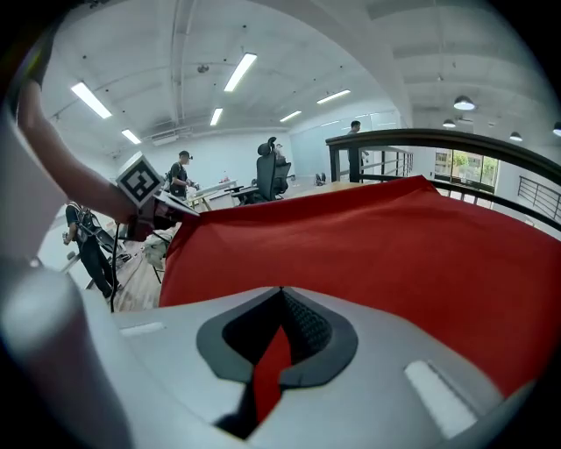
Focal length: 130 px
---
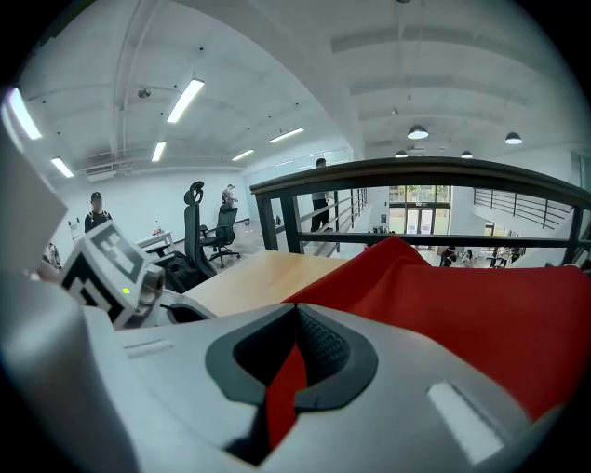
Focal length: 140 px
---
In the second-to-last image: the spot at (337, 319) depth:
0.061 meters
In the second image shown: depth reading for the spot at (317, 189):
0.456 meters
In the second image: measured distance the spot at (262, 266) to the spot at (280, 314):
0.335 meters
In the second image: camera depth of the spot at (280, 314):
0.093 meters
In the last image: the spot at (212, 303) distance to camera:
0.267 meters
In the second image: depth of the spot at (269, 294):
0.286 meters
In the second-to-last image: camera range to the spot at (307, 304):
0.079 meters
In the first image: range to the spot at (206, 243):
0.243 meters
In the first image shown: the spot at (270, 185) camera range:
1.253 meters
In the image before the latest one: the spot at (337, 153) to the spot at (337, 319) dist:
0.933 meters
